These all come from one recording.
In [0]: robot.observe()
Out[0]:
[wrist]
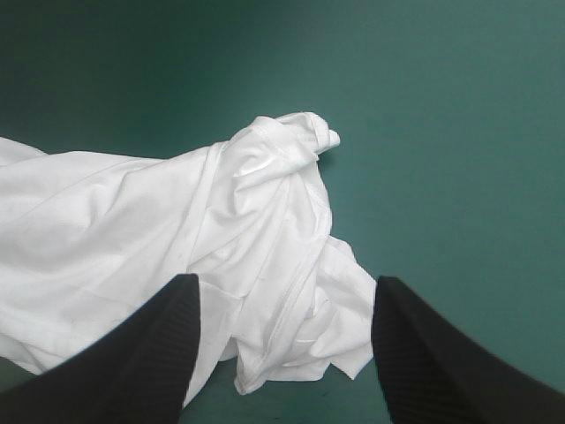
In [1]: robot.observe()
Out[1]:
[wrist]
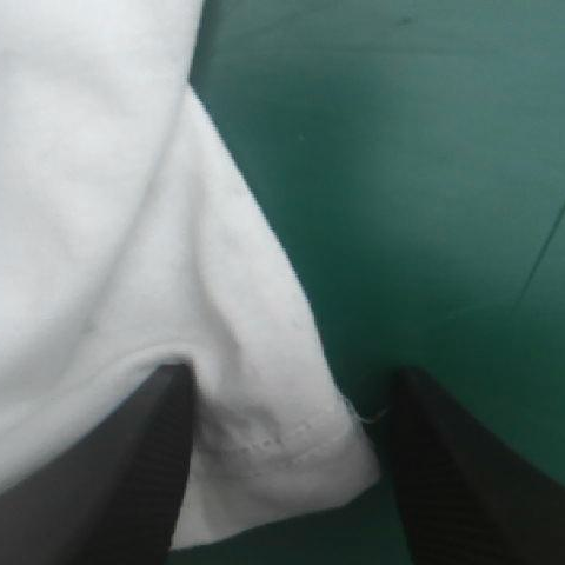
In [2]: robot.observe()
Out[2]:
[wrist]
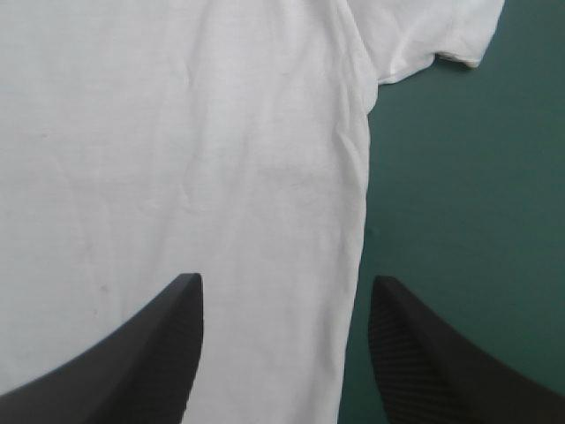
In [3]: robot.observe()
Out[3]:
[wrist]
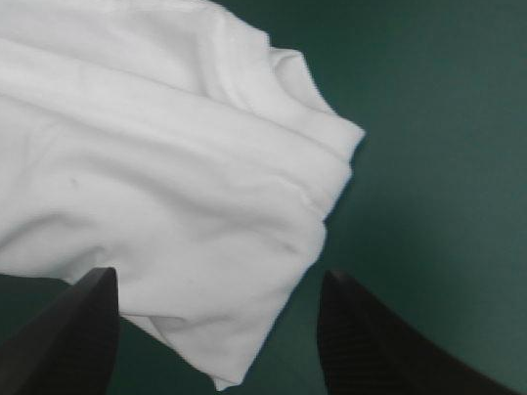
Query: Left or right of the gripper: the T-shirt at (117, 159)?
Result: left
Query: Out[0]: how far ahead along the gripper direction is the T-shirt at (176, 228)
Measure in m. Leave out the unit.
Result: 0.239
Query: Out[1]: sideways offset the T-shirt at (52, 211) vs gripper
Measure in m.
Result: left 0.043
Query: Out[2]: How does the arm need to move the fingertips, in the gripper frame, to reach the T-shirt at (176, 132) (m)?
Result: left 0.063, up 0.015 and forward 0.145
